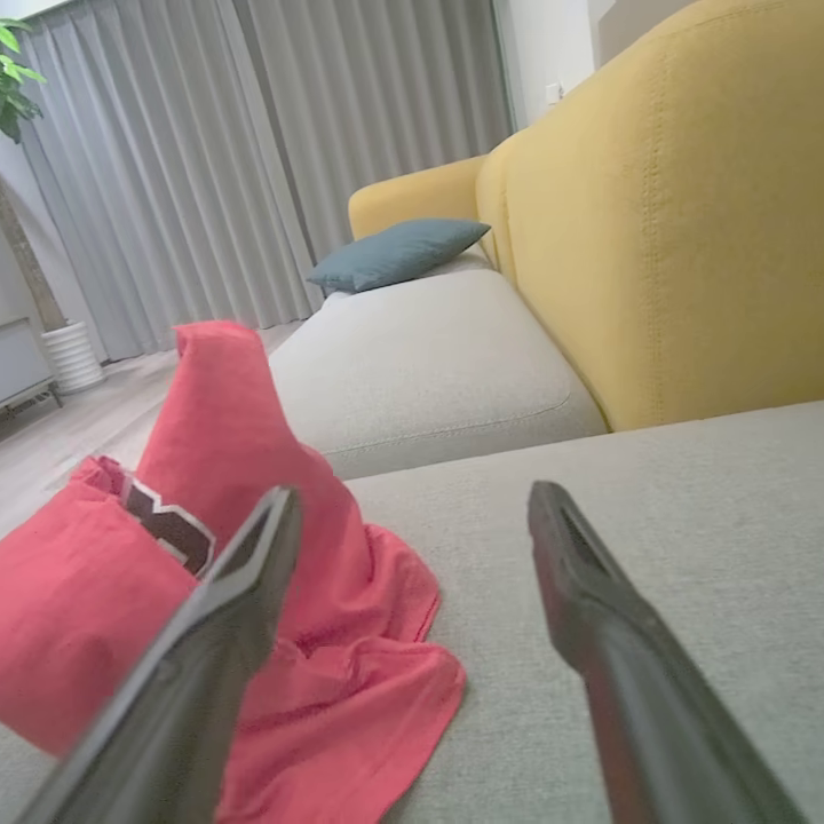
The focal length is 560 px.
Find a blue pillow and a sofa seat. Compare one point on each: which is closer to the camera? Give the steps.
Blue pillow: pixel (393, 255), depth ≈ 166.9 cm
Sofa seat: pixel (424, 375), depth ≈ 71.3 cm
Depths: 71.3 < 166.9
Closer to the camera: sofa seat
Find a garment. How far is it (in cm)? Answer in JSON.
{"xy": [78, 587], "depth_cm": 18.8}
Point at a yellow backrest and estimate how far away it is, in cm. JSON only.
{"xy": [734, 210], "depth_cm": 45.6}
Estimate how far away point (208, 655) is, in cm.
7.3
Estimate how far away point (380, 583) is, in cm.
26.5
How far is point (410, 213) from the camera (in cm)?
273.1
